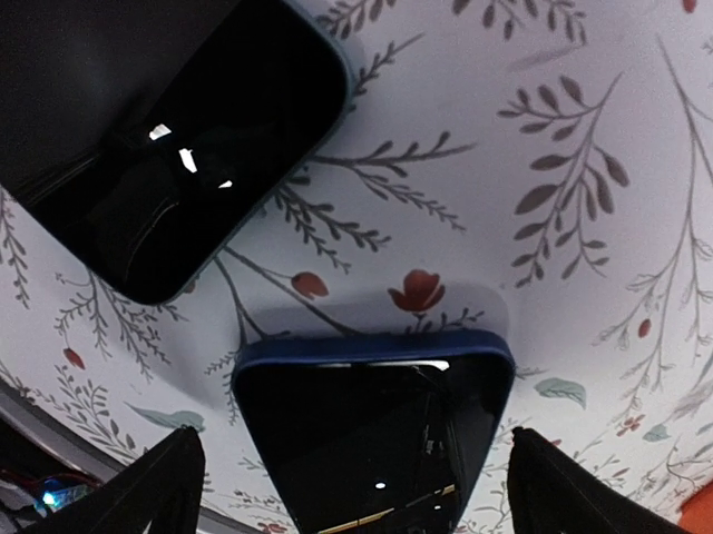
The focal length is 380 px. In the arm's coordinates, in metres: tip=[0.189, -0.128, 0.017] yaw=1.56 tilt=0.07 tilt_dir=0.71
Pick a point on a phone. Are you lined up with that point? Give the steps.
Phone: pixel (372, 428)
Going straight down, the gripper lands at: (353, 435)
Gap right in the image ≈ 0.005 m
Gap up in the image ≈ 0.003 m
Image right, in the arm's axes = (cos(yaw), sin(yaw)) = (cos(1.56), sin(1.56)) = (0.011, 1.000)
Image up, in the arm's axes = (-sin(yaw), cos(yaw)) = (-1.000, 0.011)
Move = gap right × image right + gap up × image up = 0.005 × (0.011, 1.000) + 0.003 × (-1.000, 0.011) = (-0.003, 0.005) m
Target = tip + move = (0.189, -0.128) + (-0.003, 0.005) = (0.186, -0.123) m
Length of the move = √((-0.003)² + 0.005²) = 0.006 m
Lined up (within 0.02 m)? 0.006 < 0.02, so yes
